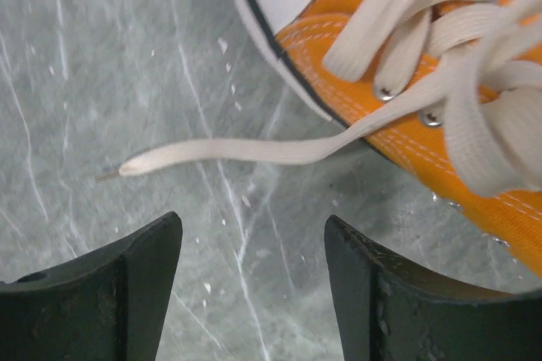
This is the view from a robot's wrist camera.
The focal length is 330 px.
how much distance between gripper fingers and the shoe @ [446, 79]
Around 3.7 inches
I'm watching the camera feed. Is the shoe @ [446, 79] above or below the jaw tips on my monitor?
Above
